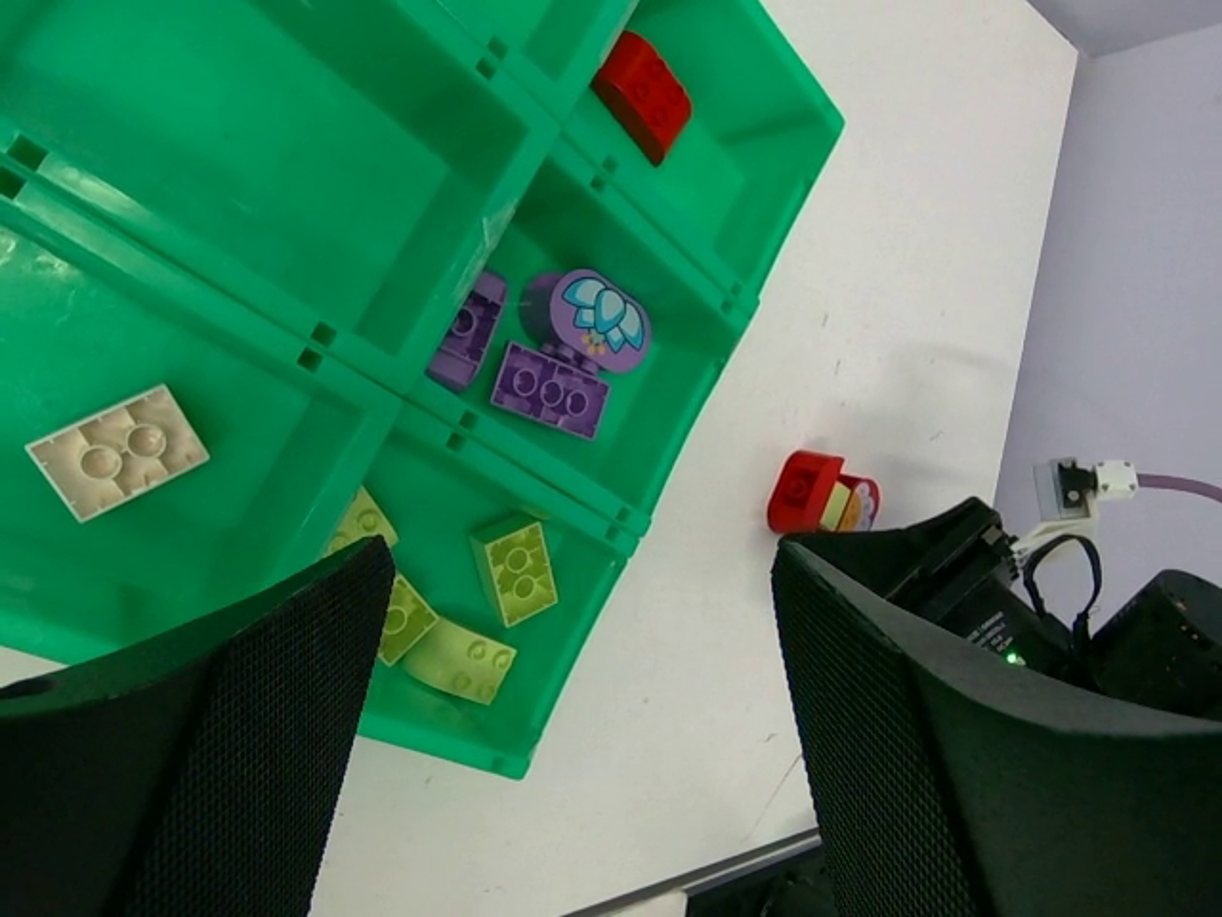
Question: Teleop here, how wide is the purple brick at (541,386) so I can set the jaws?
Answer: 0.030 meters

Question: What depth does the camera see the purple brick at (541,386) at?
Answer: 0.364 meters

